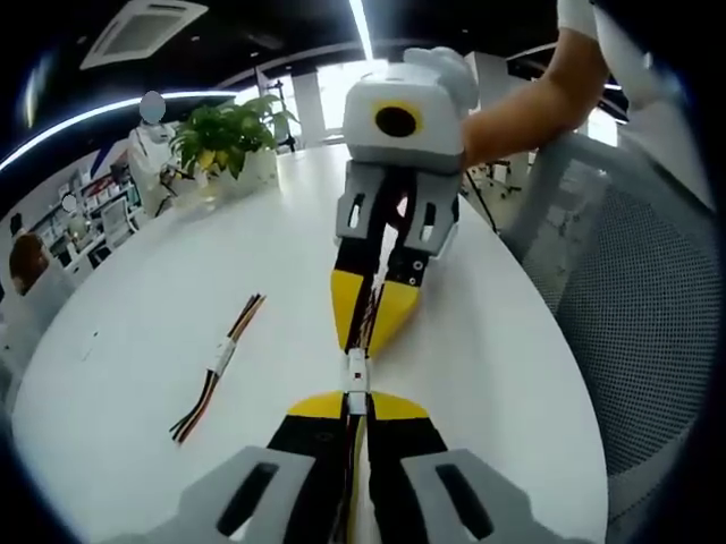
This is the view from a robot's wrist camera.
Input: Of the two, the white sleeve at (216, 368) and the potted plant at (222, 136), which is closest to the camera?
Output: the white sleeve
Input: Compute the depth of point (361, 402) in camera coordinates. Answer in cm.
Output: approx. 10.4 centimetres
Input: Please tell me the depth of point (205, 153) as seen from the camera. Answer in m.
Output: approx. 0.454 metres
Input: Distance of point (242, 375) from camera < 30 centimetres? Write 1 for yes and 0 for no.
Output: 1
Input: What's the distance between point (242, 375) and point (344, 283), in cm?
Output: approx. 10.4 centimetres
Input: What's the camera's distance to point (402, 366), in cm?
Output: approx. 15.0 centimetres
